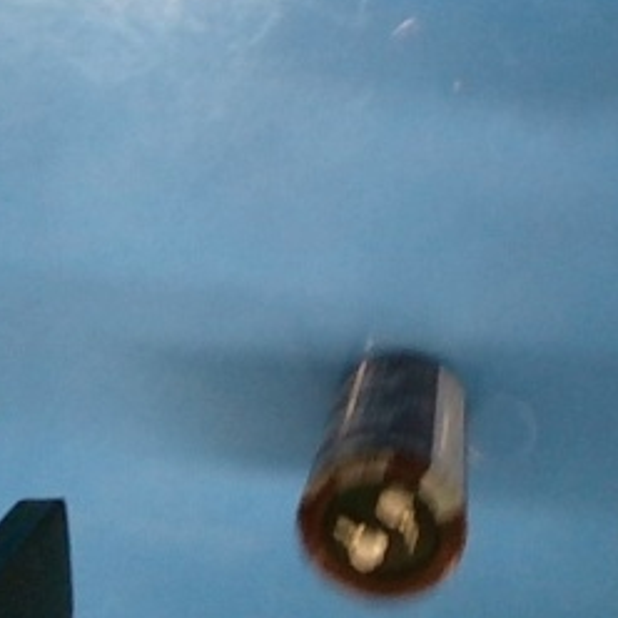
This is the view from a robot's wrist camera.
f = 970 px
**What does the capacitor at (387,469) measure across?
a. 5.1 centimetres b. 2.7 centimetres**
b

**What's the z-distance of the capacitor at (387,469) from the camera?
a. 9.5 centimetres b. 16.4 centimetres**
b

